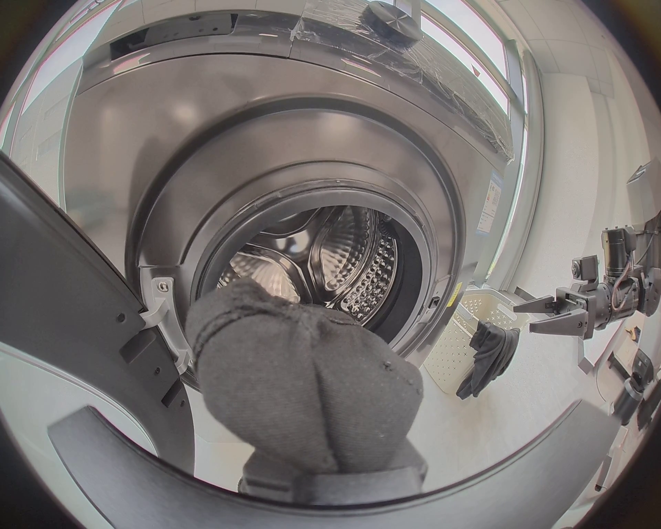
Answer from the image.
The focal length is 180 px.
> Taking depth into account, what's the distance between the spot at pixel <265, 260> and the spot at pixel <433, 127>?
440 mm
> Taking depth into account, what's the distance between the spot at pixel <410, 186> and the spot at pixel <465, 146>?
103 mm
> Taking depth into account, what's the distance between the spot at pixel <464, 158> and the spot at pixel <306, 187>?
203 mm
> At what distance from the camera does the spot at pixel <433, 127> appear?
141 mm
